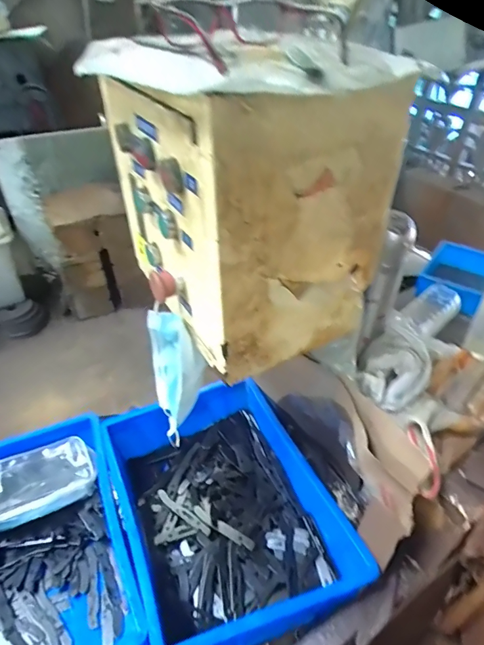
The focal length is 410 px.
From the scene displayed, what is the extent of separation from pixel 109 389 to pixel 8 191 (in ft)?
4.114

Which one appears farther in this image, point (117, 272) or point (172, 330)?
point (117, 272)

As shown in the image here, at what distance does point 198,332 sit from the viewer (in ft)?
1.561

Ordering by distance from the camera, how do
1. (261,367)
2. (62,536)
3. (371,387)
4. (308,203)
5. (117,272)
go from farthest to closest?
(117,272)
(62,536)
(371,387)
(261,367)
(308,203)

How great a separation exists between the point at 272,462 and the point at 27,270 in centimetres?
237.2

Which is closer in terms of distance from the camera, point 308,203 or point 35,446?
point 308,203

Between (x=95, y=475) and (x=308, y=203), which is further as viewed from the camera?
(x=95, y=475)

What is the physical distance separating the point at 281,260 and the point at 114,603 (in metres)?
0.584

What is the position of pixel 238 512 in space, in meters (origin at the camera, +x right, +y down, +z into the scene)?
(-0.006, 0.318, 0.681)

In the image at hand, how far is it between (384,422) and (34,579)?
1.952 ft

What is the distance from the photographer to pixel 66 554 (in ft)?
2.204

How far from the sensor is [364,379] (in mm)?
554

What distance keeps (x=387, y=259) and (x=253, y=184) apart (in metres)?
0.291

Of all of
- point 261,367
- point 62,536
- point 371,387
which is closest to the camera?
point 261,367

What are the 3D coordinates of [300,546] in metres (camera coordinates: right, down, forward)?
(0.093, 0.356, 0.645)

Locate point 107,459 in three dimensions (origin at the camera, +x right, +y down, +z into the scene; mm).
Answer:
(-227, 232, 690)

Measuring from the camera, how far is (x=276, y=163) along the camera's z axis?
31.8 centimetres

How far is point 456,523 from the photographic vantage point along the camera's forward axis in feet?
1.623

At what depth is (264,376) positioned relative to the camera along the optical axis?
1.123 metres

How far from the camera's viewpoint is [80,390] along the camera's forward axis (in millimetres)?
1747

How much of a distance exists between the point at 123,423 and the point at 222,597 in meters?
0.335

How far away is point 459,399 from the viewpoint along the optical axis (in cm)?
53.8

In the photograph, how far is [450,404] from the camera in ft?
1.758
